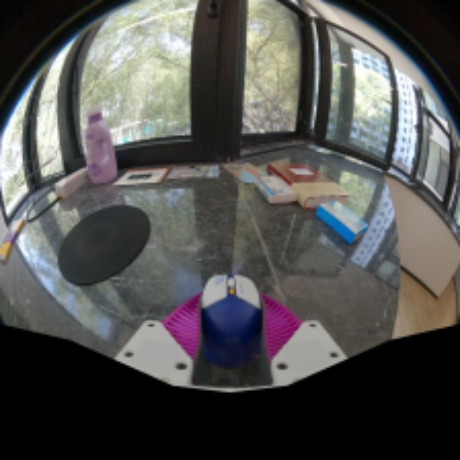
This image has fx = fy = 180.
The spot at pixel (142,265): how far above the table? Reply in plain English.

Measured up from the table, the spot at pixel (142,265) is at 0.0 cm.

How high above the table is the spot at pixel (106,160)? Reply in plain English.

Relative to the table, the height of the spot at pixel (106,160) is 7.1 cm.

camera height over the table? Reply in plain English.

The lens's height over the table is 19.3 cm.

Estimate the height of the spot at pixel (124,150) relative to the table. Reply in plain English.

Measured up from the table, the spot at pixel (124,150) is at 7.5 cm.

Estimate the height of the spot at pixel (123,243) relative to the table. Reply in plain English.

Relative to the table, the height of the spot at pixel (123,243) is 0.0 cm.

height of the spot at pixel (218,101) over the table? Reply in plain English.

Measured up from the table, the spot at pixel (218,101) is at 21.0 cm.

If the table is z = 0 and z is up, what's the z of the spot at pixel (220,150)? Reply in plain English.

The spot at pixel (220,150) is 5.0 cm above the table.

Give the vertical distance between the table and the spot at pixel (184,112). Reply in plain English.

Measured up from the table, the spot at pixel (184,112) is at 17.8 cm.

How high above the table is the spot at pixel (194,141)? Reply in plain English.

The spot at pixel (194,141) is 8.1 cm above the table.

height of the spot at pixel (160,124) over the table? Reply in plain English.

Measured up from the table, the spot at pixel (160,124) is at 14.0 cm.

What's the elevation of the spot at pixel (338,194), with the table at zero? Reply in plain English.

Relative to the table, the height of the spot at pixel (338,194) is 3.3 cm.

